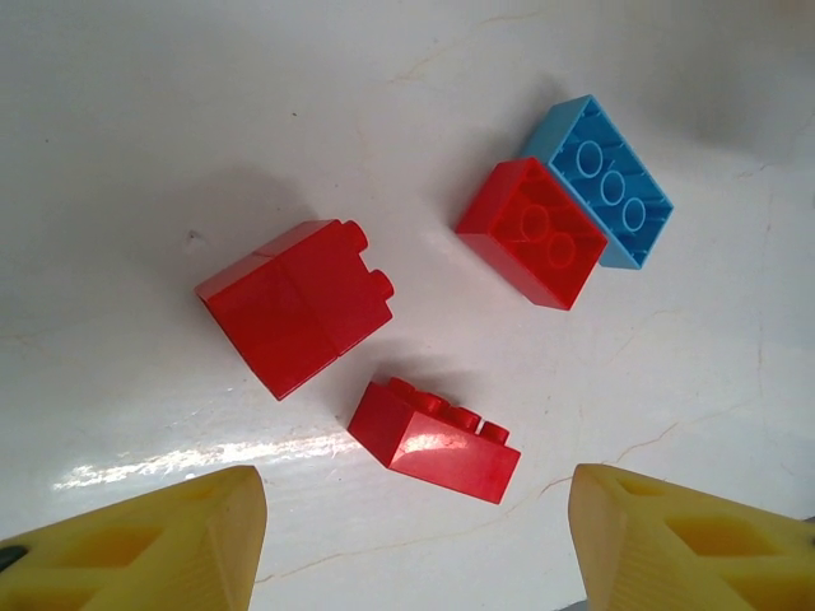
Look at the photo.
To bring the small red lego located at column 425, row 438 to the blue lego located at column 576, row 140, should the robot move it toward the left or the right side of the image? -> right
To get to the small red lego located at column 425, row 438, what vertical direction in the photo does the blue lego located at column 576, row 140 need to move in? -> down
